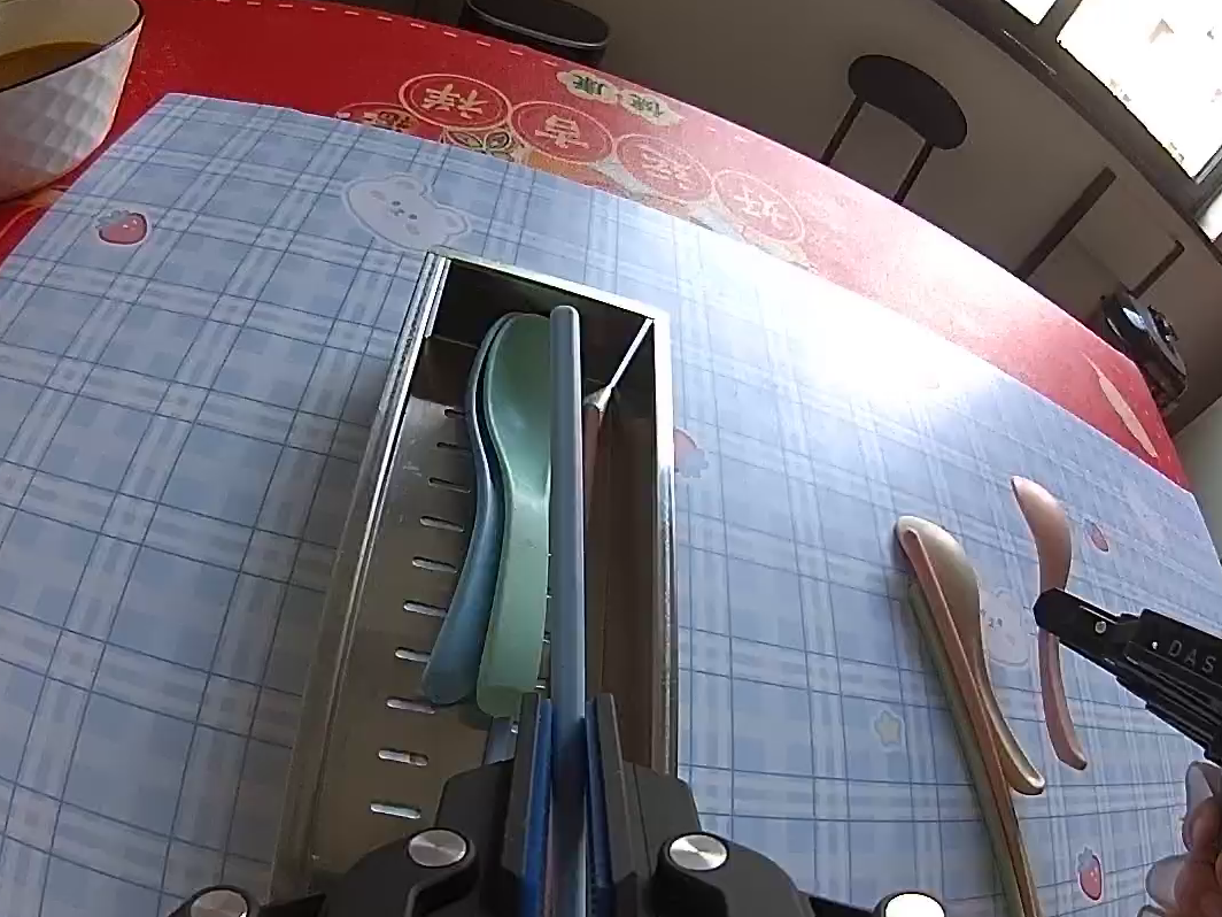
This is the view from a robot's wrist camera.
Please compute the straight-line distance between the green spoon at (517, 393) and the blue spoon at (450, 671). 10.5 centimetres.
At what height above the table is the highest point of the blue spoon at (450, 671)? 2.2 centimetres.
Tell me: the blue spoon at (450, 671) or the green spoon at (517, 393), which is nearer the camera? The blue spoon.
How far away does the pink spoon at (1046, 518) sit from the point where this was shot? 27.1 centimetres.
